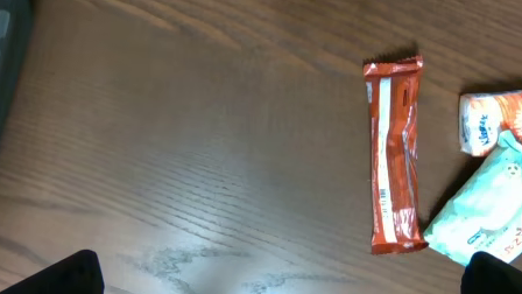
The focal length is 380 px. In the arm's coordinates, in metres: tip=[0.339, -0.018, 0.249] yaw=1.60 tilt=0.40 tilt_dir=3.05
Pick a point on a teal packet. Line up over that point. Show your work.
Teal packet: pixel (489, 221)
Going straight down, the gripper lands at: (265, 157)
Gap right in the image ≈ 0.195 m
Gap up in the image ≈ -0.051 m
Image right, in the arm's axes = (cos(yaw), sin(yaw)) = (cos(1.60), sin(1.60)) = (-0.029, 1.000)
Image up, in the arm's axes = (-sin(yaw), cos(yaw)) = (-1.000, -0.029)
Move = gap right × image right + gap up × image up = 0.195 × (-0.029, 1.000) + (-0.051) × (-1.000, -0.029) = (0.045, 0.196) m
Target = tip + move = (0.339, -0.018) + (0.045, 0.196) = (0.384, 0.178) m
Length of the move = √(0.045² + 0.196²) = 0.201 m
Already lined up (within 0.02 m)? 0.201 ≥ 0.02, so no
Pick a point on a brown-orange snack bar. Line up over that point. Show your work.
Brown-orange snack bar: pixel (393, 78)
Going straight down, the gripper lands at: (265, 157)
Gap right in the image ≈ 0.113 m
Gap up in the image ≈ 0.073 m
Image right, in the arm's axes = (cos(yaw), sin(yaw)) = (cos(1.60), sin(1.60)) = (-0.029, 1.000)
Image up, in the arm's axes = (-sin(yaw), cos(yaw)) = (-1.000, -0.029)
Move = gap right × image right + gap up × image up = 0.113 × (-0.029, 1.000) + 0.073 × (-1.000, -0.029) = (-0.076, 0.111) m
Target = tip + move = (0.339, -0.018) + (-0.076, 0.111) = (0.263, 0.093) m
Length of the move = √((-0.076)² + 0.111²) = 0.135 m
Already lined up (within 0.02 m)? 0.135 ≥ 0.02, so no
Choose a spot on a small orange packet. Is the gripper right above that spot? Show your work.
Small orange packet: pixel (517, 112)
Going straight down, the gripper lands at: (265, 157)
Gap right in the image ≈ 0.218 m
Gap up in the image ≈ 0.044 m
Image right, in the arm's axes = (cos(yaw), sin(yaw)) = (cos(1.60), sin(1.60)) = (-0.029, 1.000)
Image up, in the arm's axes = (-sin(yaw), cos(yaw)) = (-1.000, -0.029)
Move = gap right × image right + gap up × image up = 0.218 × (-0.029, 1.000) + 0.044 × (-1.000, -0.029) = (-0.050, 0.217) m
Target = tip + move = (0.339, -0.018) + (-0.050, 0.217) = (0.289, 0.199) m
Length of the move = √((-0.050)² + 0.217²) = 0.223 m
Lined up (within 0.02 m)? 0.223 ≥ 0.02, so no
